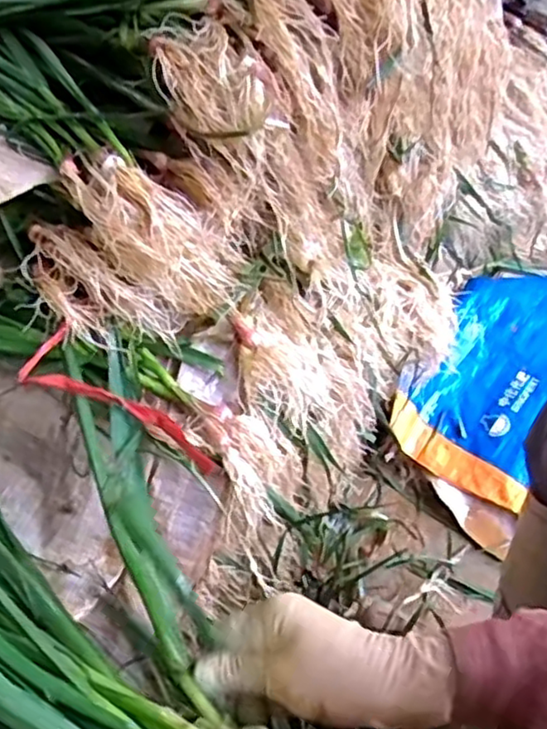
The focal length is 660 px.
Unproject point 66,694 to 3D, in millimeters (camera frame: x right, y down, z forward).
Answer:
(-109, 175, 345)

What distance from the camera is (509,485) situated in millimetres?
835

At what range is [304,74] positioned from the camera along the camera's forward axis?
533mm

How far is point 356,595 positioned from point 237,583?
8.44 inches

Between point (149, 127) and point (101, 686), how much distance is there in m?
0.442

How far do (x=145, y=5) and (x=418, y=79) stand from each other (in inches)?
9.61

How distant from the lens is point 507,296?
977mm

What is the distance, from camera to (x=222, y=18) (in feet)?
1.701

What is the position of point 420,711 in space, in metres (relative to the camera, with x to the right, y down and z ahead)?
(0.076, 0.179, 0.339)

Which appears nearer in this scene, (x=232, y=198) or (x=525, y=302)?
(x=232, y=198)

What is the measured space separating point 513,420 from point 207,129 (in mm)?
572

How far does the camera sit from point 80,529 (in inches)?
21.32

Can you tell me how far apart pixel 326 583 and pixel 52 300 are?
42.5 cm

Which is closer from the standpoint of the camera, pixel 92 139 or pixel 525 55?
pixel 92 139

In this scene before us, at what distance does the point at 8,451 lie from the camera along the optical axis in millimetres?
569

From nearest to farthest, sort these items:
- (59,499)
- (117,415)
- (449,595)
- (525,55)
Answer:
1. (117,415)
2. (59,499)
3. (449,595)
4. (525,55)

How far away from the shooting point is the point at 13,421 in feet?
1.873

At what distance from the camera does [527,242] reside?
3.746 feet

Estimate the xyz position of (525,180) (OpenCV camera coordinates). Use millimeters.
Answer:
(362, -265, 964)

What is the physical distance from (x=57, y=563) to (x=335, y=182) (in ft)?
1.323

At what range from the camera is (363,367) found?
687 mm

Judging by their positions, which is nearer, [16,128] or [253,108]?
[253,108]

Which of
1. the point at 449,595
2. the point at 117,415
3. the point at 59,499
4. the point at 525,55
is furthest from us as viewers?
the point at 525,55
